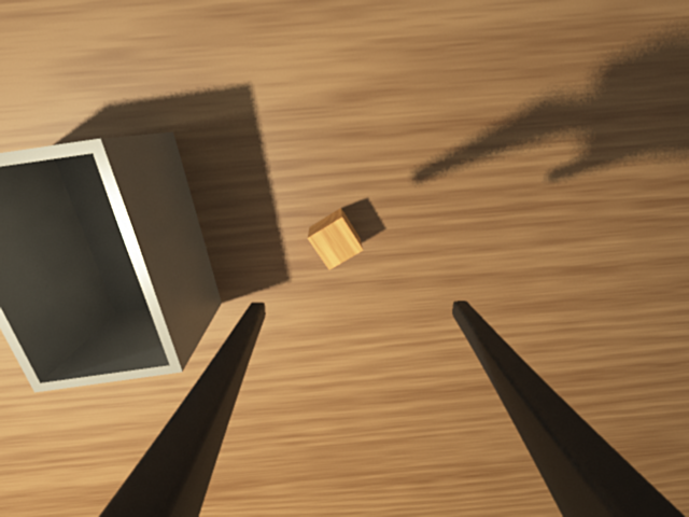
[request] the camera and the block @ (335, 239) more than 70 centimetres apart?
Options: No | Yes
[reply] No
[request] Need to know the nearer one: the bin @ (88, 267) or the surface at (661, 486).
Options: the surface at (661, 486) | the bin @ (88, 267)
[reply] the bin @ (88, 267)
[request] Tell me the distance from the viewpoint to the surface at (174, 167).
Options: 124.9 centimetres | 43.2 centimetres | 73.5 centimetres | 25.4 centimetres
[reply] 25.4 centimetres
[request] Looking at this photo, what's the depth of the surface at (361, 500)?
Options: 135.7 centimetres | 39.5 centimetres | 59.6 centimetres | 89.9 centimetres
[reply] 39.5 centimetres
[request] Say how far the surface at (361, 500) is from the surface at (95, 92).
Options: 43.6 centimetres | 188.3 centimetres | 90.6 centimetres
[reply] 43.6 centimetres
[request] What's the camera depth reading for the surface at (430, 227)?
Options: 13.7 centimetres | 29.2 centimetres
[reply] 29.2 centimetres
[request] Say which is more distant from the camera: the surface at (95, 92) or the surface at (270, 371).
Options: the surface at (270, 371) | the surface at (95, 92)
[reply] the surface at (270, 371)
